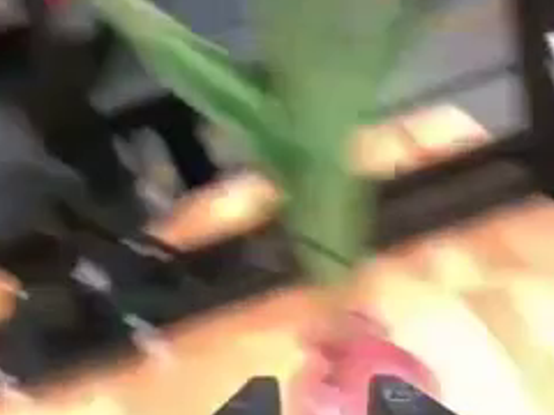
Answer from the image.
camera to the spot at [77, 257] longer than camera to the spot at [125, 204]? No.
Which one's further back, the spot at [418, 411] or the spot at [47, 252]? spot at [47, 252]
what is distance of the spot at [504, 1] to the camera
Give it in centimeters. 48.1
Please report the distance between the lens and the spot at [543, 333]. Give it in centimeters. 43.5
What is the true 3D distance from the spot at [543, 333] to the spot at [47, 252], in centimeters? 31.8
